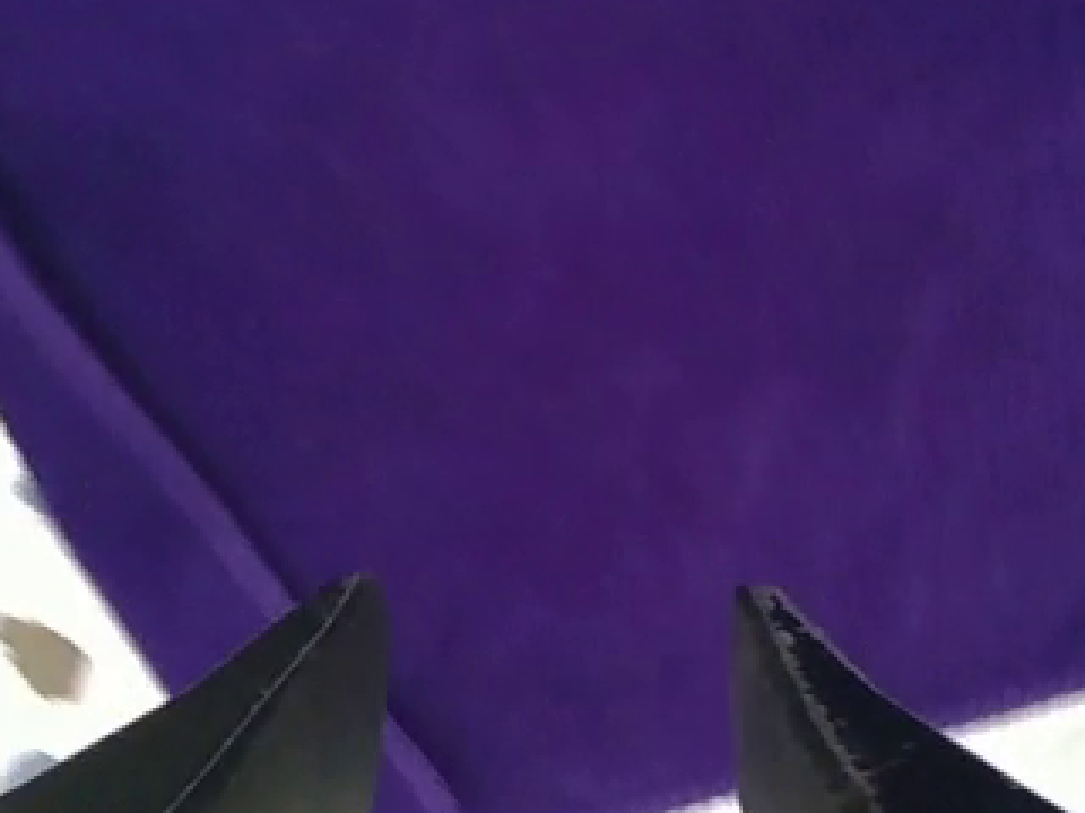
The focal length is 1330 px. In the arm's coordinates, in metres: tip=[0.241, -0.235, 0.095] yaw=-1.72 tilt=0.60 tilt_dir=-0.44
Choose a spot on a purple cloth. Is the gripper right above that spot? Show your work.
Purple cloth: pixel (578, 103)
Where the gripper would land: (478, 412)
Error right in the image ~ 0.018 m
Error up in the image ~ 0.051 m
Image right, in the arm's axes = (cos(yaw), sin(yaw)) = (cos(-1.72), sin(-1.72)) = (-0.149, -0.989)
Image up, in the arm's axes = (-sin(yaw), cos(yaw)) = (0.989, -0.149)
Move = error right * image right + error up * image up = 0.018 * (-0.149, -0.989) + 0.051 * (0.989, -0.149) = (0.048, -0.025) m
New position = tip + move = (0.241, -0.235) + (0.048, -0.025) = (0.289, -0.260) m
Distance to move = sqrt(0.048**2 + (-0.025)**2) = 0.054 m
Lined up (within 0.02 m)? 0.054 >= 0.02, so no
